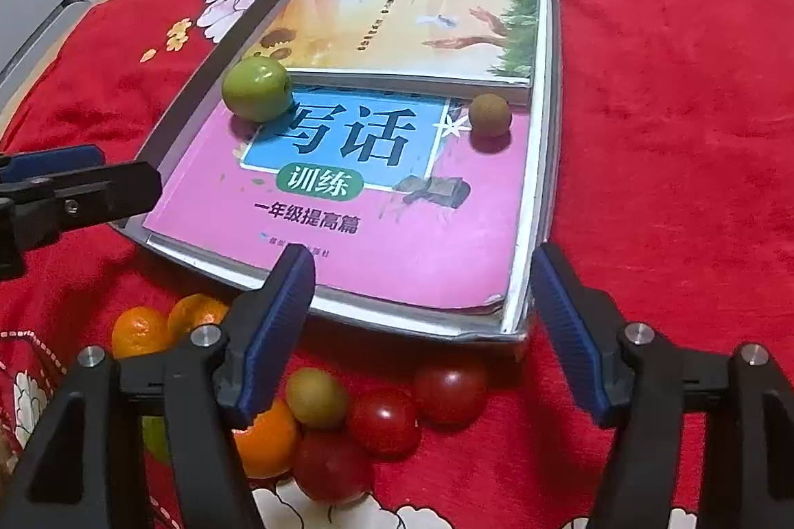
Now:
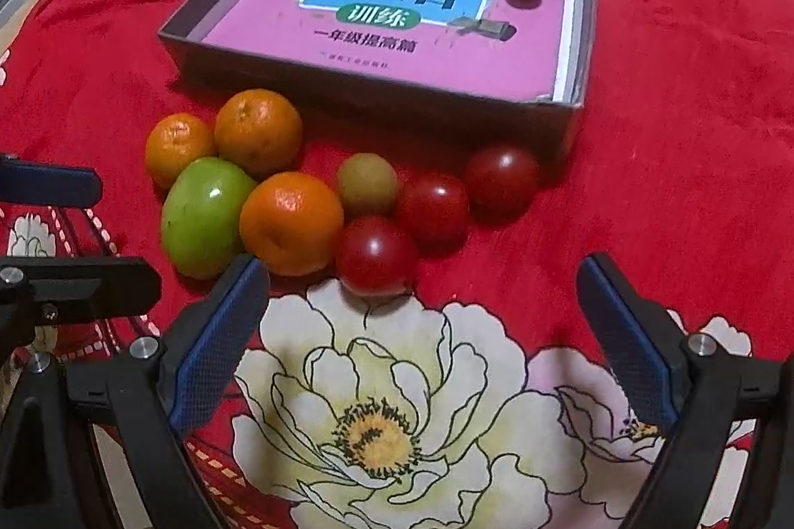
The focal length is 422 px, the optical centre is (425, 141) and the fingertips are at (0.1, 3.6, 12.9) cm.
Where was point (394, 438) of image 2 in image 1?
out of view
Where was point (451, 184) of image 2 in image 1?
[397, 404]
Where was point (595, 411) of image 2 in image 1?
out of view
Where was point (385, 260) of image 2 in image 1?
[337, 477]
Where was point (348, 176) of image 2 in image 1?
[294, 401]
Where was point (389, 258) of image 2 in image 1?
[341, 476]
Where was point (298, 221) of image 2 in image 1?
[252, 447]
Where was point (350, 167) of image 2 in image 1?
[296, 390]
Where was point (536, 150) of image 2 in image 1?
[486, 358]
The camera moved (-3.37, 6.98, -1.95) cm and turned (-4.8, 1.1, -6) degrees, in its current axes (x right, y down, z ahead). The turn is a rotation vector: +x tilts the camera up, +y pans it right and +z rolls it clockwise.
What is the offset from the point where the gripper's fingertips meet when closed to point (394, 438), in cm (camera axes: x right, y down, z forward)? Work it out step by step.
Match in image 1: out of view, so can't triangulate
Depth ≈ 11.9 cm
Right of the camera ≈ -1.1 cm
Down from the camera ≈ 10.3 cm
Offset = (right, down, depth) − fingertips = (-1.1, 10.3, 11.9) − (0.1, 3.6, 12.9) = (-1.2, 6.7, -1.0) cm
Between the fingers? no
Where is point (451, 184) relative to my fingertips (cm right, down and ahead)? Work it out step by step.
Match in image 1: (397, 404)
Lens distortion: too large to triangulate
Depth ≈ 16.2 cm
Right of the camera = (x − centre x) × depth / focal length = (451 − 425) × 16.2 / 422 = 1.0 cm
Down from the camera = (y − centre y) × depth / focal length = (184 − 141) × 16.2 / 422 = 1.7 cm
Offset = (right, down, depth) − fingertips = (1.0, 1.7, 16.2) − (0.1, 3.6, 12.9) = (0.9, -1.9, 3.3) cm
Between the fingers? no
